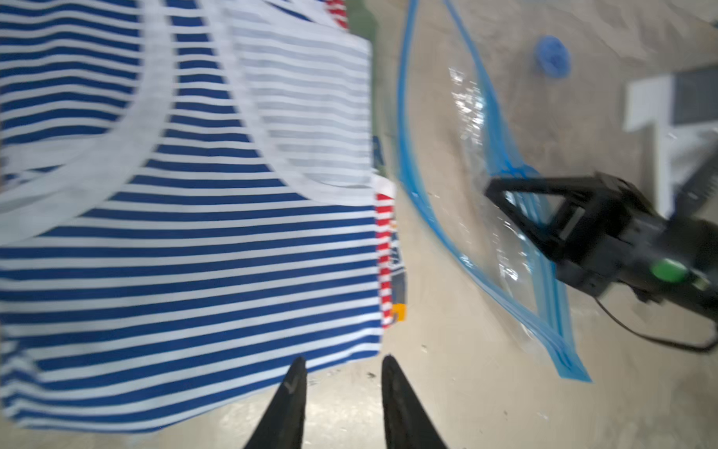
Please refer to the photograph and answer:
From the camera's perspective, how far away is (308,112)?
192 mm

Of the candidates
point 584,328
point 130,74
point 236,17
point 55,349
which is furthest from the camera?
point 584,328

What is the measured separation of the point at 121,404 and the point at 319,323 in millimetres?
115

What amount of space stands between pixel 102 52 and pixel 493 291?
360mm

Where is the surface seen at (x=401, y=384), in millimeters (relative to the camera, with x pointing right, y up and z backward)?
(13, -46, -82)

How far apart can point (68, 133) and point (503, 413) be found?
39.8 cm

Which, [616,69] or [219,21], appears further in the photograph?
[616,69]

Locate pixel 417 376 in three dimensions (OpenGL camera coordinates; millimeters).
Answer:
(52, -128, -243)

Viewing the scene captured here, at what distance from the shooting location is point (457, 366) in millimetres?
257

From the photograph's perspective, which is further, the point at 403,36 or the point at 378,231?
the point at 403,36

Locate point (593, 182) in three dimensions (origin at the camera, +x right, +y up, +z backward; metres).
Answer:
(0.185, 0.031, -0.217)

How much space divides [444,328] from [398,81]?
0.235 metres

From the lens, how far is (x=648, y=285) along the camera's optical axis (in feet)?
0.654

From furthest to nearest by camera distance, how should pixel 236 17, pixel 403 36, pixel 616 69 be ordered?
pixel 616 69, pixel 403 36, pixel 236 17

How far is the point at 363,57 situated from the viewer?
20.6 cm

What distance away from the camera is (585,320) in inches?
12.38

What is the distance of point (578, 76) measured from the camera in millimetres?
361

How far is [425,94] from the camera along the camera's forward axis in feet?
0.917

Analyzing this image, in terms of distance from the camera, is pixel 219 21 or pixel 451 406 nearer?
pixel 219 21

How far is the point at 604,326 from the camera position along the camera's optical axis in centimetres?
32.3

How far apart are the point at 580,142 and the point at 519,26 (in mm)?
158

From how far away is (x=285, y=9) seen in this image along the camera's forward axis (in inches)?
7.33

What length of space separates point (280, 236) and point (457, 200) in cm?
18.8
